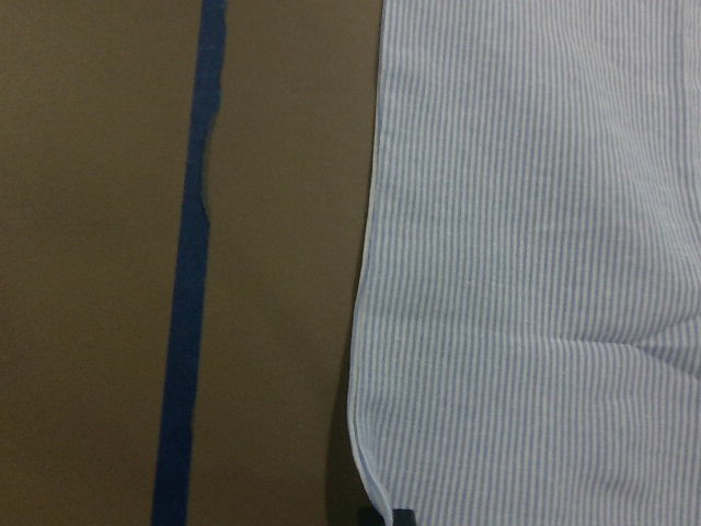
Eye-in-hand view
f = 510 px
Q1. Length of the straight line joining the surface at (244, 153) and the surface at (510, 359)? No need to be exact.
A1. 12 centimetres

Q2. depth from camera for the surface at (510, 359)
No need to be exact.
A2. 17 centimetres

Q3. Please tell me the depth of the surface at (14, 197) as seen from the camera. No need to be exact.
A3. 17 centimetres

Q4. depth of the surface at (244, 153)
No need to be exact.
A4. 18 centimetres

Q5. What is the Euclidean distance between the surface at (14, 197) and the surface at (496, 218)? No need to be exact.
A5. 16 centimetres

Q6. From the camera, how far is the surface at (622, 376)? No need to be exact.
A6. 18 centimetres

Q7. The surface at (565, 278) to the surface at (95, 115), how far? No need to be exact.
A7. 17 centimetres

